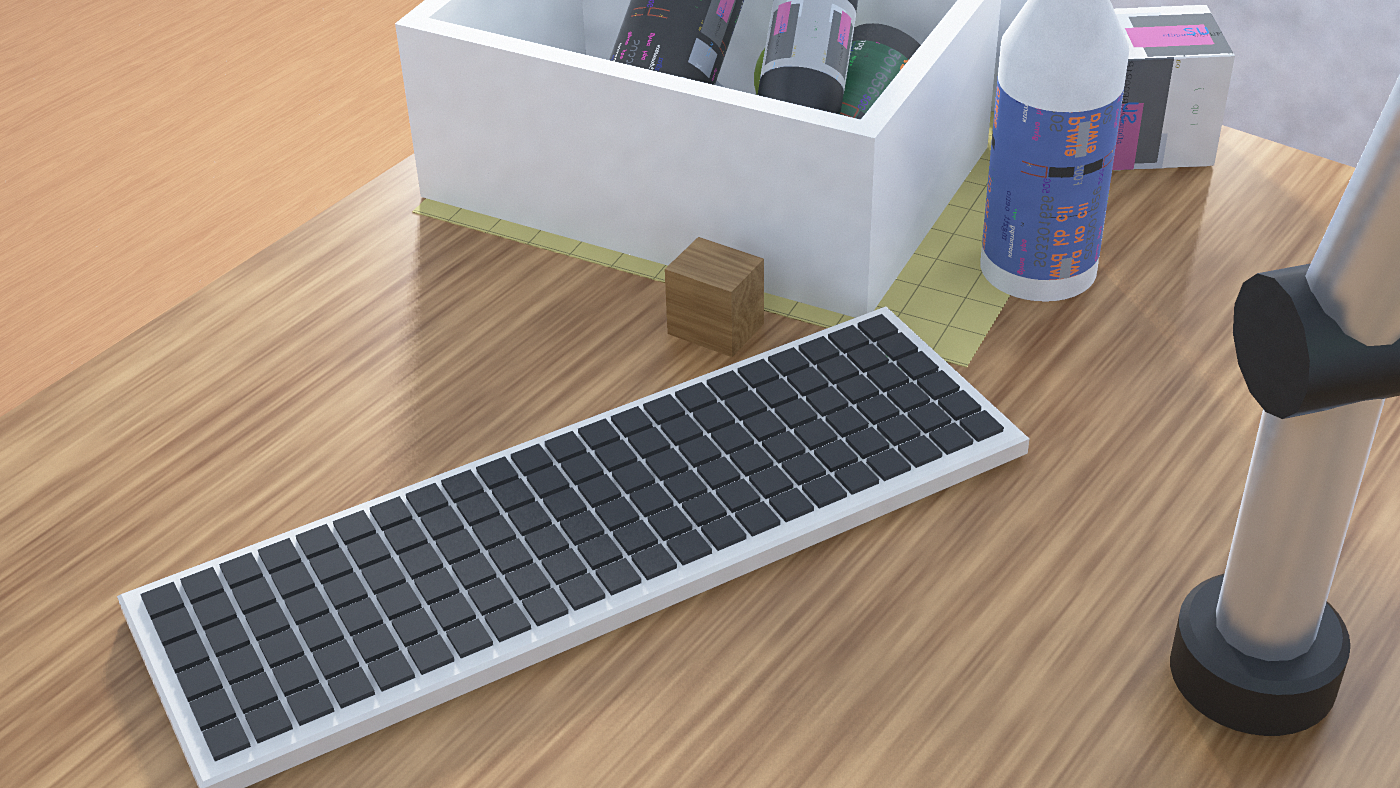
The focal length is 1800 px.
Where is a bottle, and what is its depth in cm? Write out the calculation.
Pixel: (808, 52)
Edges: (766, 43), (849, 57)
Apparent span = sqrt((849 - 766)^2 + (57 - 43)^2) = 84 px
Physical span: about 4.7 cm
Depth = focal length * physical span / apparent span = 1800 * 4.7 / 84 = 100.7 cm
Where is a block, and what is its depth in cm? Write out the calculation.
Pixel: (715, 296)
Edges: (665, 280), (763, 312)
Apparent span = sqrt((763 - 665)^2 + (312 - 280)^2) = 103 px
Physical span: about 5.9 cm
Depth = focal length * physical span / apparent span = 1800 * 5.9 / 103 = 103.1 cm
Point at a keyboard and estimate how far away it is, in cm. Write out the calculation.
Pixel: (551, 544)
Edges: (160, 699), (977, 391)
Apparent span = sqrt((977 - 160)^2 + (699 - 391)^2) = 873 px
Physical span: about 43.2 cm
Depth = focal length * physical span / apparent span = 1800 * 43.2 / 873 = 89.1 cm
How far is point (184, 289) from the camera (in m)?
2.421
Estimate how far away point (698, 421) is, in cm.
92.6
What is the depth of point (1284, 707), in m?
0.763
